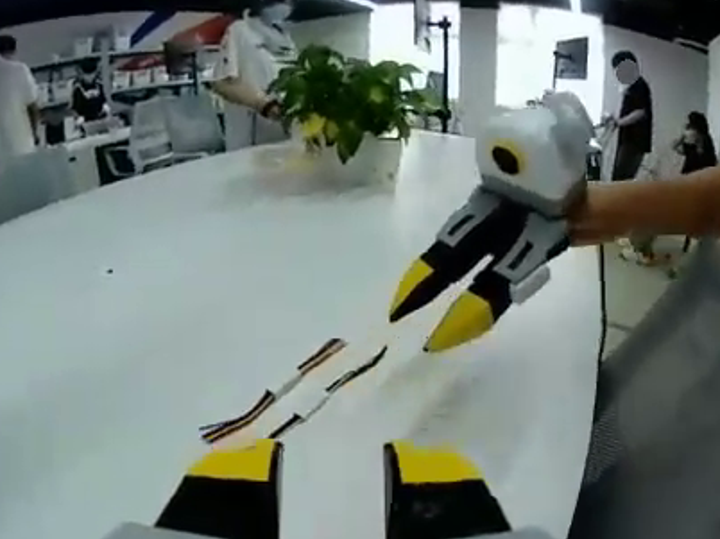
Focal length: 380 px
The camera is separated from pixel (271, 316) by 39.1 centimetres.
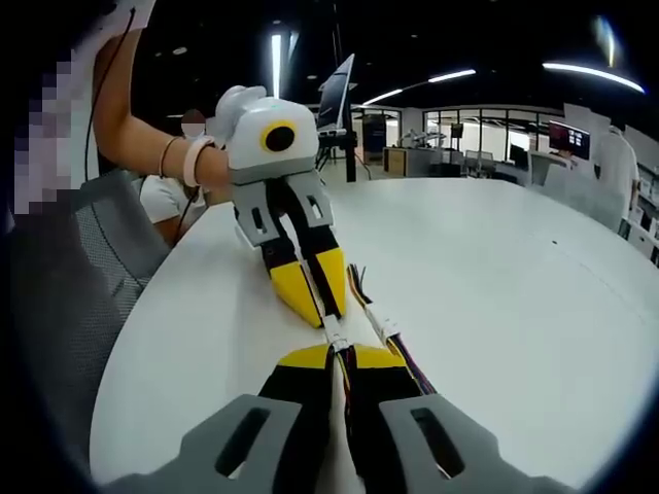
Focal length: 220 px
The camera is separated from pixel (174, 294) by 18.2 centimetres.
